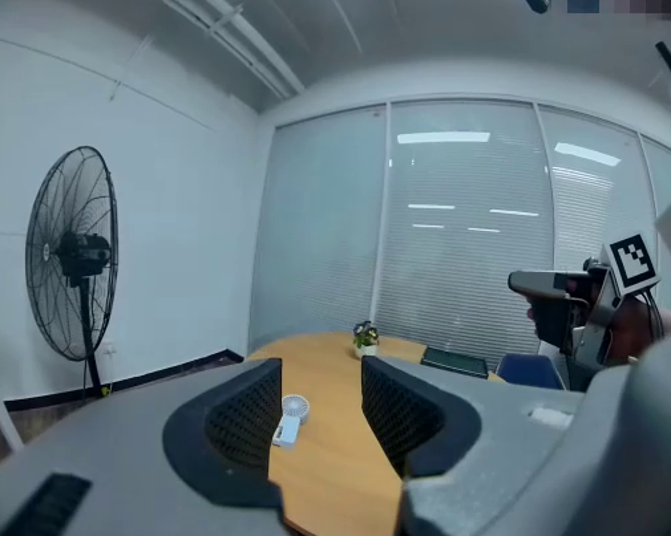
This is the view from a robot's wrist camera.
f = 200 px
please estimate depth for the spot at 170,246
Around 128 centimetres
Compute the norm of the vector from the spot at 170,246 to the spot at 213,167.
Around 82 centimetres
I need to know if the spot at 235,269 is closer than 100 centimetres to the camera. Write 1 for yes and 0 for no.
0
